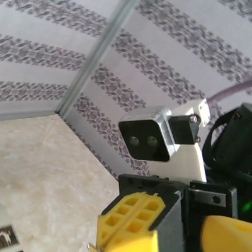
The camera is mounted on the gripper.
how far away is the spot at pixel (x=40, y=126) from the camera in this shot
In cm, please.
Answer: Around 78.8 centimeters.
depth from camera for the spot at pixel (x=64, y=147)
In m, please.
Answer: Around 0.782 meters.
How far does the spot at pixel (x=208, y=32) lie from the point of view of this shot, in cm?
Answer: Around 72.4 centimeters.
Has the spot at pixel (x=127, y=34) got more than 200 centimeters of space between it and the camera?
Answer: No.
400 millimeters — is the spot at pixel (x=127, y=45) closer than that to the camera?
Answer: No.
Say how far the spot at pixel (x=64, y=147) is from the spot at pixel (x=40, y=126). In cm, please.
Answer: Around 10.9 centimeters.
